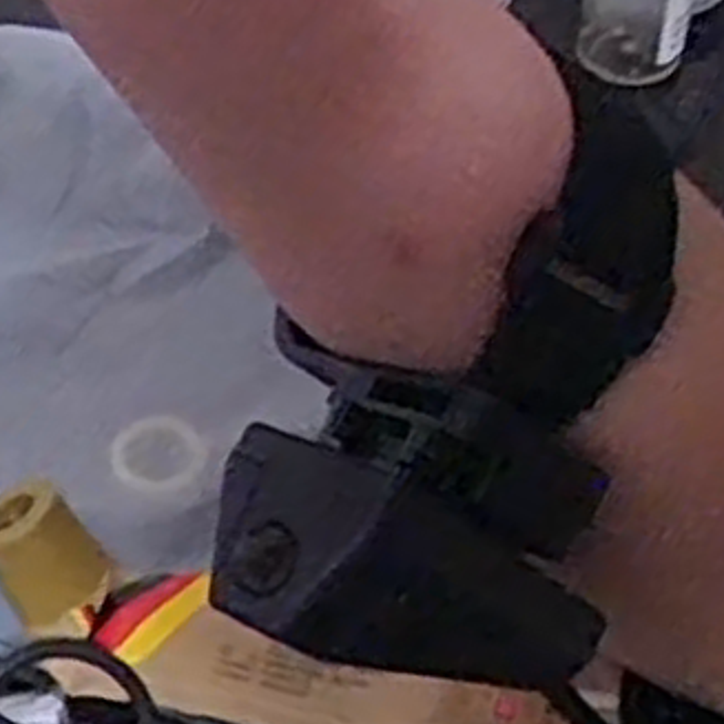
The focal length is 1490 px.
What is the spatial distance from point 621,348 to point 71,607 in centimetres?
13.6

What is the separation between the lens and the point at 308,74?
0.20m

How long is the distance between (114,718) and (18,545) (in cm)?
4.1

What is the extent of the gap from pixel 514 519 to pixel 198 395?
0.495 feet

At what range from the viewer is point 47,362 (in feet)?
1.26

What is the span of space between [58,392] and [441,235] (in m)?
0.18

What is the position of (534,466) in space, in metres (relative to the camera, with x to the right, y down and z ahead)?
(0.026, 0.016, 0.232)

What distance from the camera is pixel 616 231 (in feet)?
0.77

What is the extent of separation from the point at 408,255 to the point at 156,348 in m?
0.17

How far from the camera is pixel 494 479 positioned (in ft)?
0.74

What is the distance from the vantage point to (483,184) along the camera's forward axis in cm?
22.1

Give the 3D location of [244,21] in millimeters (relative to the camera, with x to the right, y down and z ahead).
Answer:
(-16, -46, 197)

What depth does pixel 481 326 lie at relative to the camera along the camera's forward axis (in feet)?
0.76

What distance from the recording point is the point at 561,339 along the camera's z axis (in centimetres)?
23.6

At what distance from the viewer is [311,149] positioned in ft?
0.69

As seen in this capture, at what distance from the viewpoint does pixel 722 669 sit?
287mm

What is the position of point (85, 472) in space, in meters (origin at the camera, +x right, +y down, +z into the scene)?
(-0.068, 0.027, 0.361)
